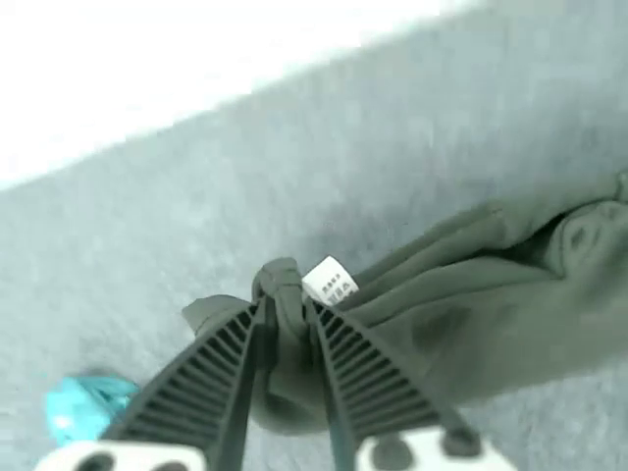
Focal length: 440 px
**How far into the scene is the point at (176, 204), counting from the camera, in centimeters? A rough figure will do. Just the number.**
41

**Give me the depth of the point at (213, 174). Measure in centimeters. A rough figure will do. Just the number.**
41

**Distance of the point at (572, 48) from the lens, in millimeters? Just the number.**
403

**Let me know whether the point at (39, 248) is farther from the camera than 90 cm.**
nope

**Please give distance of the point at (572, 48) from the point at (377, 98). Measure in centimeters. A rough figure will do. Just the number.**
18

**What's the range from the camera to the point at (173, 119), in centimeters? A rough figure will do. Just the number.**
44

